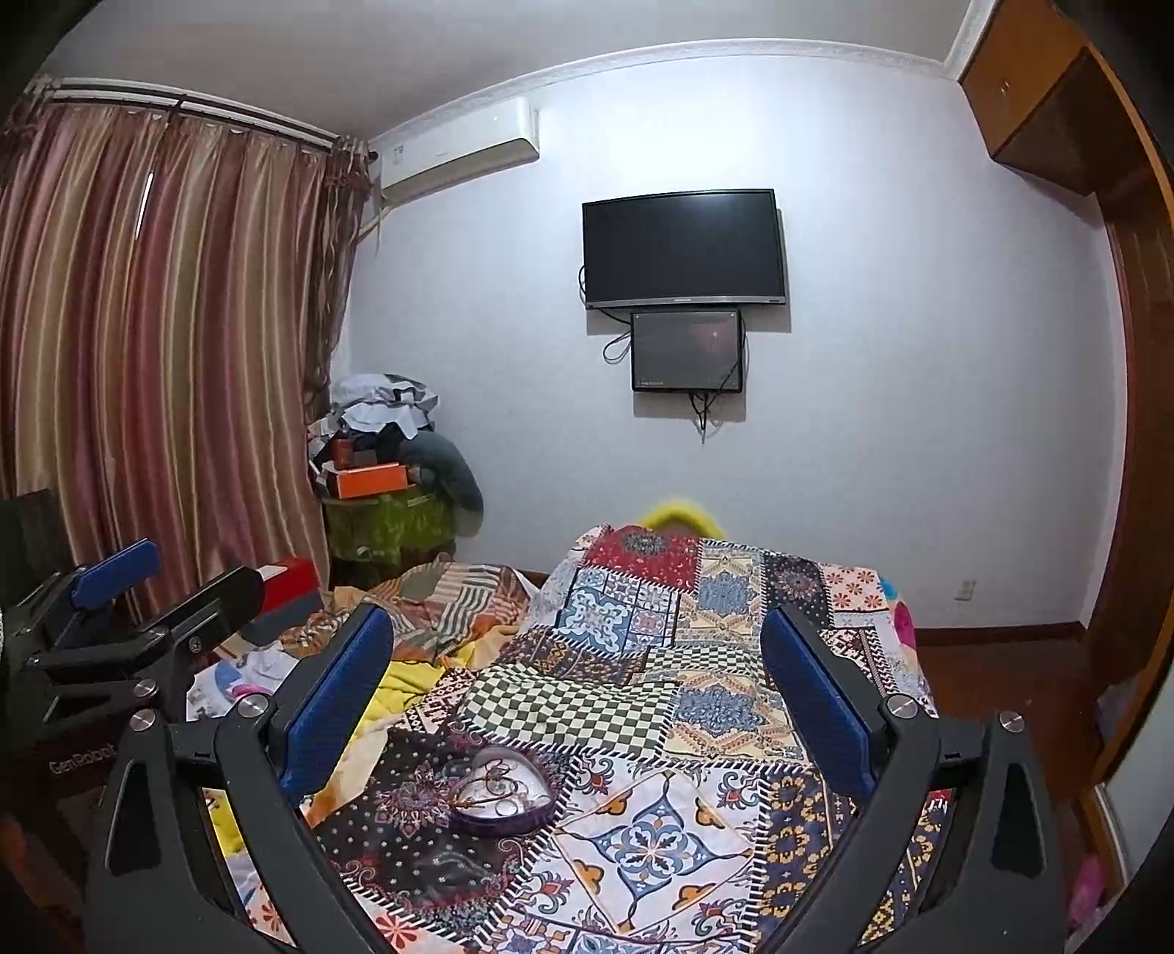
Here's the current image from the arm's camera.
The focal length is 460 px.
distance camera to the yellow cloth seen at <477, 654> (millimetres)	769
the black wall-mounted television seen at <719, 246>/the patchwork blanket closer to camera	patchwork blanket
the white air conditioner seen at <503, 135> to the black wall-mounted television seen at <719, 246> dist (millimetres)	1035
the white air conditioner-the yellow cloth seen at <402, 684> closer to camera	yellow cloth
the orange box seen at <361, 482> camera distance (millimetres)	1597
